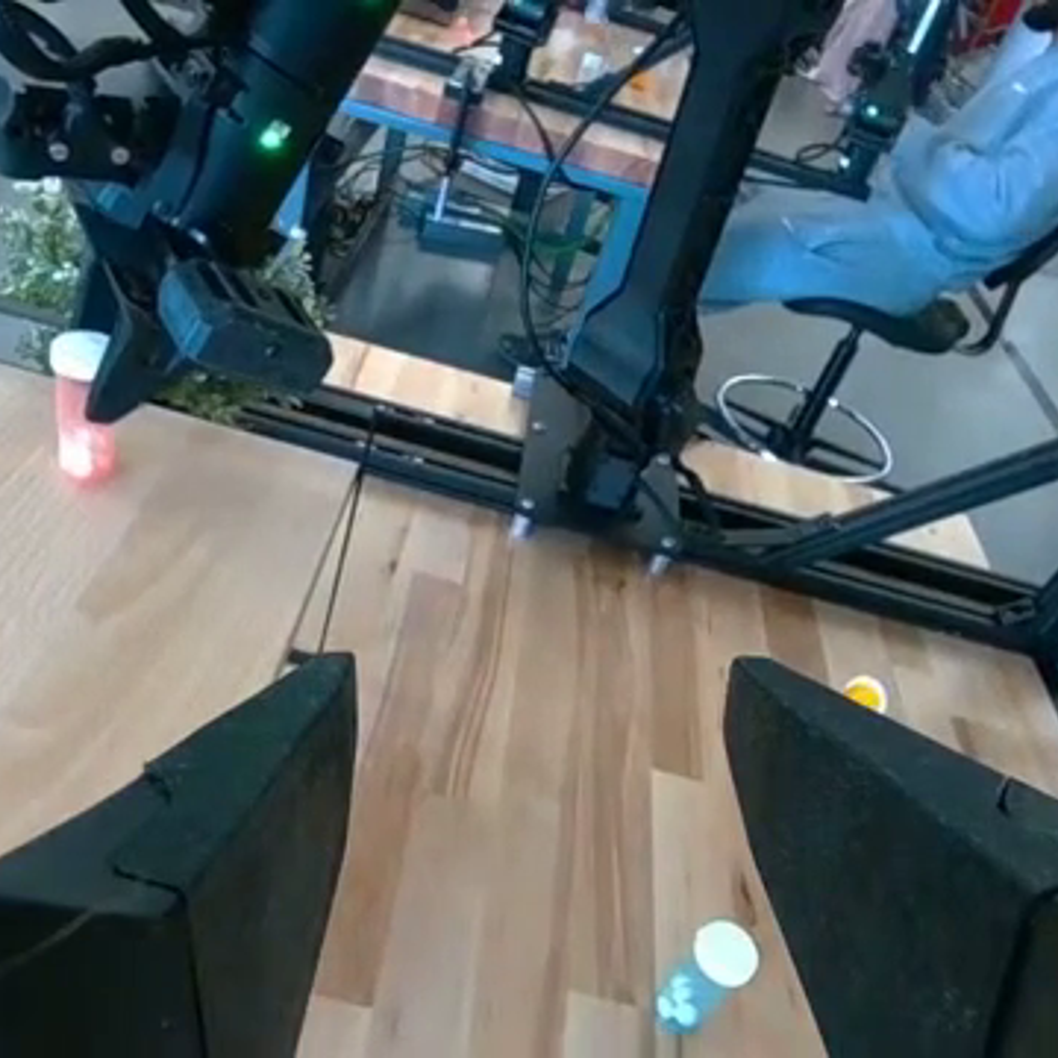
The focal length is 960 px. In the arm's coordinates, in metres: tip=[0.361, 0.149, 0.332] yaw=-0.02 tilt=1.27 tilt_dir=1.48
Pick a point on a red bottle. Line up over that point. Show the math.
Red bottle: pixel (77, 398)
Spot straight below the gripper: below the picture
Error right in the picture ≈ -0.145 m
Error up in the picture ≈ 0.267 m
Picture right, in the arm's axes = (cos(yaw), sin(yaw)) = (cos(-0.02), sin(-0.02)) = (1.000, -0.020)
Picture up, in the arm's axes = (-sin(yaw), cos(yaw)) = (0.020, 1.000)
Move = error right × picture right + error up × picture up = -0.145 × (1.000, -0.020) + 0.267 × (0.020, 1.000) = (-0.140, 0.270) m
New position = tip + move = (0.361, 0.149) + (-0.140, 0.270) = (0.221, 0.419) m
Length of the move = √((-0.140)² + 0.270²) = 0.304 m
Lined up already (within 0.02 m)? 0.304 ≥ 0.02, so no
